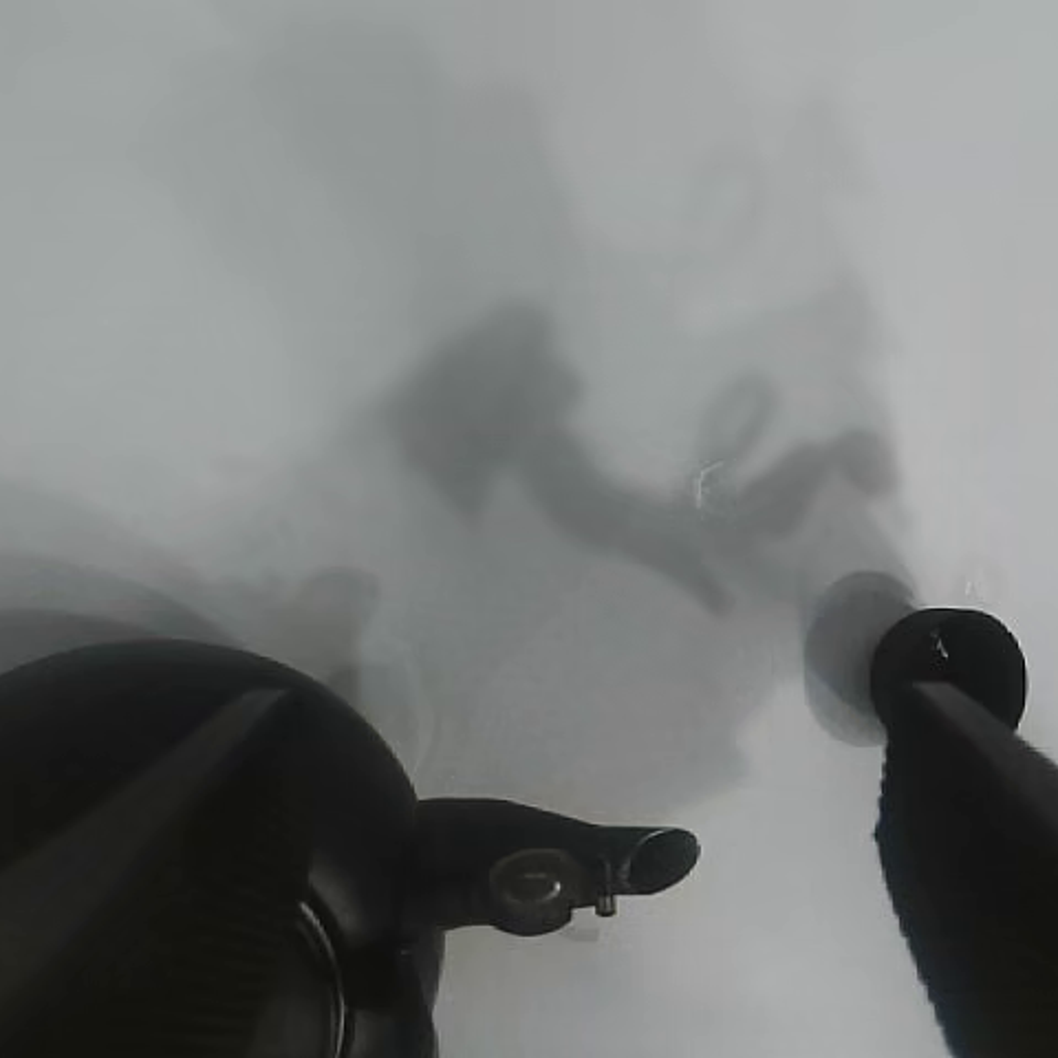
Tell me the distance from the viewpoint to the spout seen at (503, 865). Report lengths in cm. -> 26.0
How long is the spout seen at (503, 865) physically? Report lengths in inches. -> 2.5
